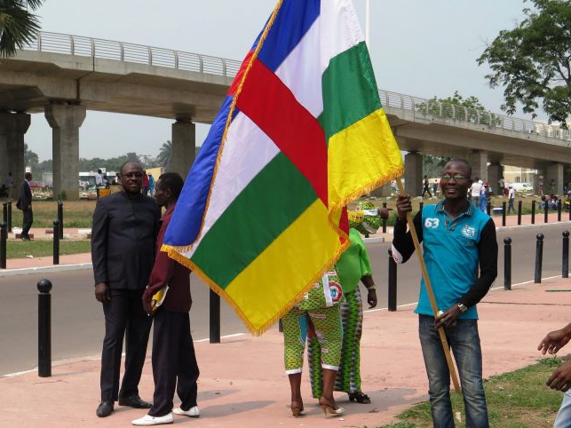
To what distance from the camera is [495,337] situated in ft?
36.9

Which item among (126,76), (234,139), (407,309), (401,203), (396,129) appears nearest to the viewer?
(401,203)

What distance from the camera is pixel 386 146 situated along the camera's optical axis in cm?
651

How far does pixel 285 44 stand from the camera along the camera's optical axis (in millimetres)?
6981

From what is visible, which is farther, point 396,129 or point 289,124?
point 396,129

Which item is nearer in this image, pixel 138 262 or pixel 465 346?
pixel 465 346

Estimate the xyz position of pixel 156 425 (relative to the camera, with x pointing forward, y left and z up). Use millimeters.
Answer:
(7014, 890, -1463)

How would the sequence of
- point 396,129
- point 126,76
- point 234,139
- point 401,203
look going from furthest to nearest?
point 396,129
point 126,76
point 234,139
point 401,203

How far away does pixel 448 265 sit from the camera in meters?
5.82

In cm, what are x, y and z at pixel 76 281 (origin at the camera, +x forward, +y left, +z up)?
(1757, 361, -118)

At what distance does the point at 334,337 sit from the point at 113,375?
5.39 feet

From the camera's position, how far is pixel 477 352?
5829 millimetres

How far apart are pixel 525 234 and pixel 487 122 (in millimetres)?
39664

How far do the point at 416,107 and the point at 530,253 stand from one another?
41.2m

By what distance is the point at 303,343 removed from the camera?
24.0 feet

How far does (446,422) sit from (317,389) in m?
1.83

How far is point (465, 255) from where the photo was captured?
5.82 meters

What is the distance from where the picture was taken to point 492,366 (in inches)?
368

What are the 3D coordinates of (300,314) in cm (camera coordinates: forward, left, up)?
(732, -11, -73)

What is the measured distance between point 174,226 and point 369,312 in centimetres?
711

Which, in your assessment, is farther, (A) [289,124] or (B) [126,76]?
(B) [126,76]

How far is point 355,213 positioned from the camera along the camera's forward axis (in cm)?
775

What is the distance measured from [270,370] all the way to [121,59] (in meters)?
38.9
